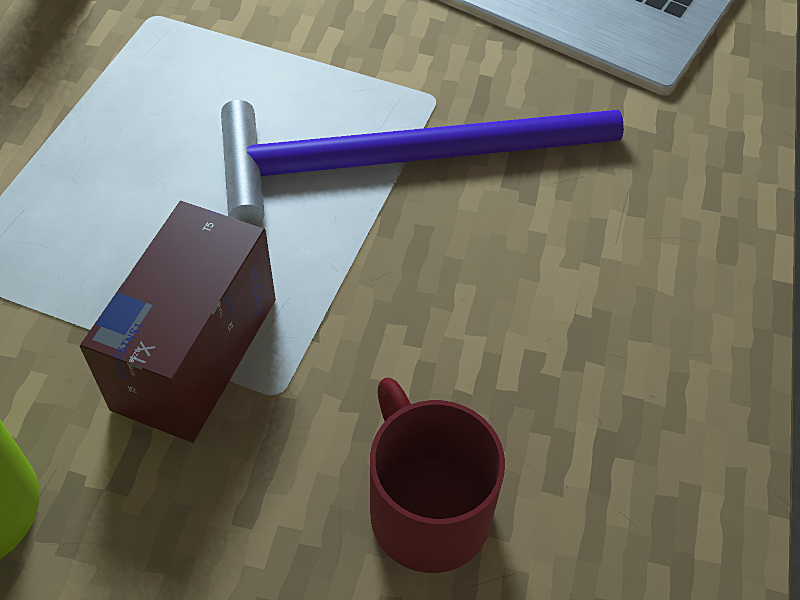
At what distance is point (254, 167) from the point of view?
74.5cm

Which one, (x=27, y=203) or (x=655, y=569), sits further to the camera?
(x=27, y=203)

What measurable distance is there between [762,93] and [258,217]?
445 millimetres

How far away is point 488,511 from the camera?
548 mm

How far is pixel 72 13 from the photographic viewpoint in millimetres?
876

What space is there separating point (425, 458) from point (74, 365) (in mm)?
250

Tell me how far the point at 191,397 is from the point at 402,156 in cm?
26.9

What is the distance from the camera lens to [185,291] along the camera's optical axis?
1.982 ft

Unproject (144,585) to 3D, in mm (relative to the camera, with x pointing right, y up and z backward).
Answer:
(-153, -171, -584)

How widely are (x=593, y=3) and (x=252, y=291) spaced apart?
0.444m

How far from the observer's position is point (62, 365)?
0.669 meters

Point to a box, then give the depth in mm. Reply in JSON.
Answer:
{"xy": [182, 320], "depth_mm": 592}

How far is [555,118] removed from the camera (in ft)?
2.550

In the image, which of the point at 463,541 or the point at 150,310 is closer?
the point at 463,541

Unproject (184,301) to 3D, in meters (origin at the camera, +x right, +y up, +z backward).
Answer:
(-0.132, -0.001, -0.600)

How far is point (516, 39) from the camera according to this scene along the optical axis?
86.9 cm

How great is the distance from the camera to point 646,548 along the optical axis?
0.604 meters

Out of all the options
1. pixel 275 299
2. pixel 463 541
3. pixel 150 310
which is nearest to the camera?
pixel 463 541
